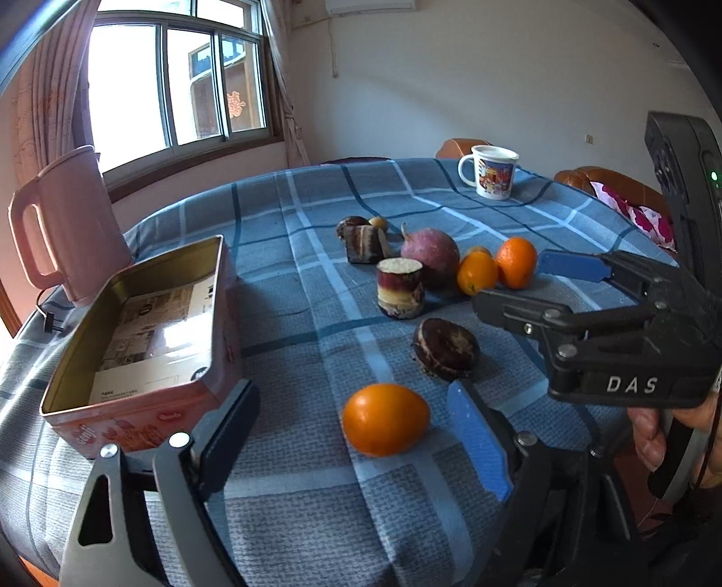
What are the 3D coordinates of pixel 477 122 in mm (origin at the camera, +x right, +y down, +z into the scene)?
(1135, -1701, 1908)

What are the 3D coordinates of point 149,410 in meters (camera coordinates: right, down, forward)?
(-0.102, 0.050, 0.103)

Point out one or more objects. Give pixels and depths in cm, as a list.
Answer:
- blue checked tablecloth (316, 506): 9.9 cm

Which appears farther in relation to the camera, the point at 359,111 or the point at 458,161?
the point at 359,111

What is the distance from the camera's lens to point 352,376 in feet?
0.530

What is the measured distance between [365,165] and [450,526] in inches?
21.34

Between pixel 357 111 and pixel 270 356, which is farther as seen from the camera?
pixel 357 111

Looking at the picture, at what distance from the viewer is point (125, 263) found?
32.1cm

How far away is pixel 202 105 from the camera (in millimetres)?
1213

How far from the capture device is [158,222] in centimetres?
39.6

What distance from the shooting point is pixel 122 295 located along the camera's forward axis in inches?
9.21

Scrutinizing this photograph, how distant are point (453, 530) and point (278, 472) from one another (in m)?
0.086

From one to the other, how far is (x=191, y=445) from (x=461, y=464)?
0.381 ft

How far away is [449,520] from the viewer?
89 millimetres

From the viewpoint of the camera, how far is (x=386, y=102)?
1979 millimetres

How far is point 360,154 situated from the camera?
2337 mm

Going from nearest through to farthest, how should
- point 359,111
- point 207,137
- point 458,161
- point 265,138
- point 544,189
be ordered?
1. point 544,189
2. point 458,161
3. point 207,137
4. point 265,138
5. point 359,111

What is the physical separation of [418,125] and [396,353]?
2.604m
